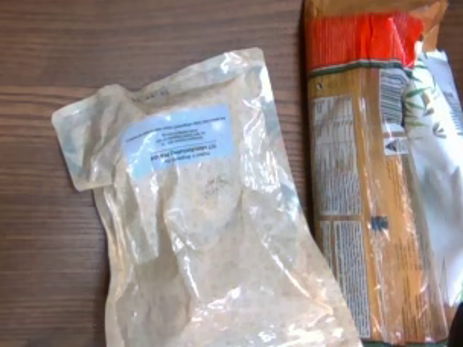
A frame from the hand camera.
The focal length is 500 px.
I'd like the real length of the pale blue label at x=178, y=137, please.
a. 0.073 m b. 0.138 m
a. 0.073 m
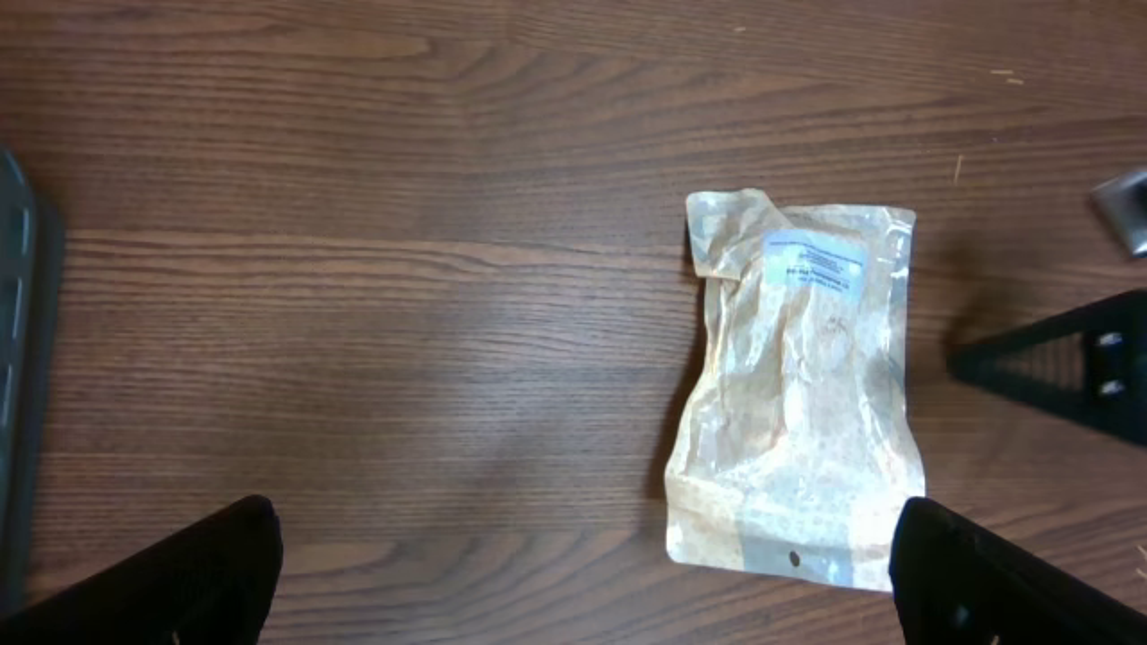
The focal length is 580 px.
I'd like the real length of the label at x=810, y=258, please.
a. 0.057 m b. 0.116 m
a. 0.057 m
